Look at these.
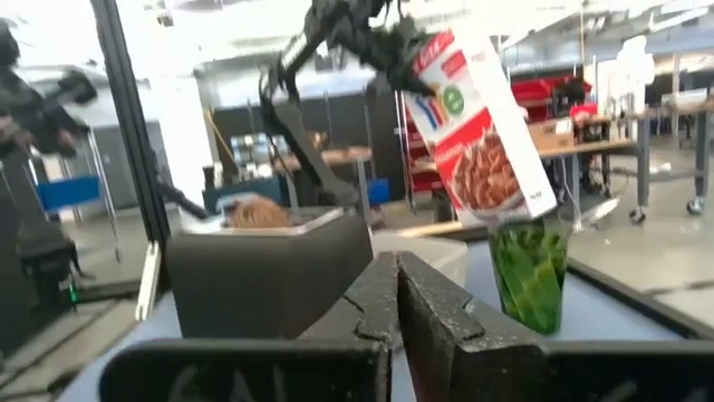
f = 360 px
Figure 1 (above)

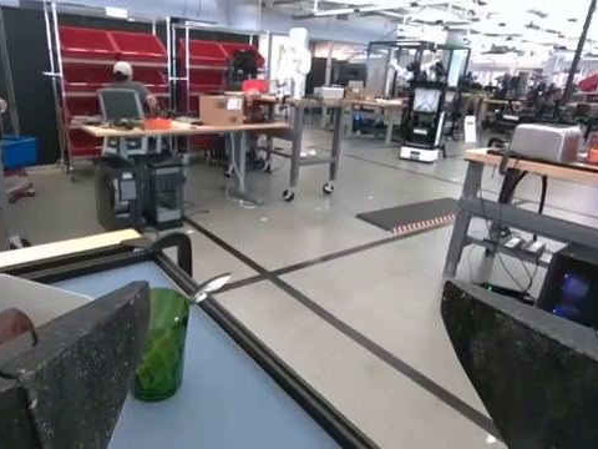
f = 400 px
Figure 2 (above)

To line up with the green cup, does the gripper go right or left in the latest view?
left
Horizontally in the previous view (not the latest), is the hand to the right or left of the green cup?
left
